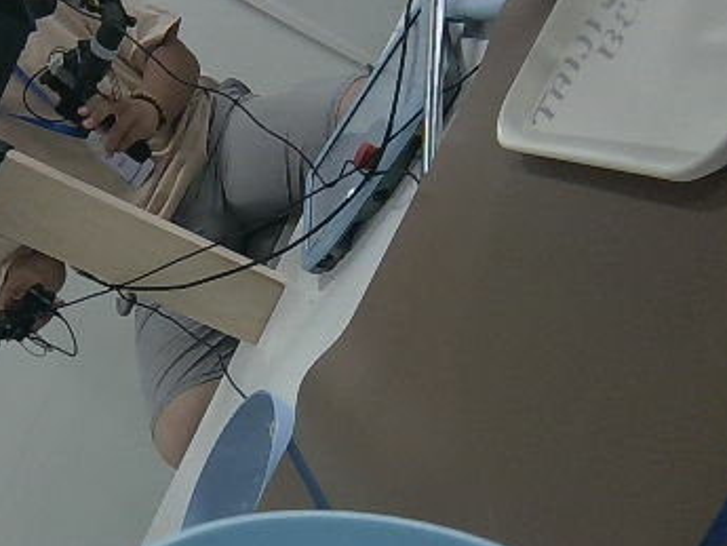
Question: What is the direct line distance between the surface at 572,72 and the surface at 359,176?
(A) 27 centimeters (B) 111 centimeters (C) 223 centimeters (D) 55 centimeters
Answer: D

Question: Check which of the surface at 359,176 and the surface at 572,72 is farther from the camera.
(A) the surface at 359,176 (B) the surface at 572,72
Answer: A

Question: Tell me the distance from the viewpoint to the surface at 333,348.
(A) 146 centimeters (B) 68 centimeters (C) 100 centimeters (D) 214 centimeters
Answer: B

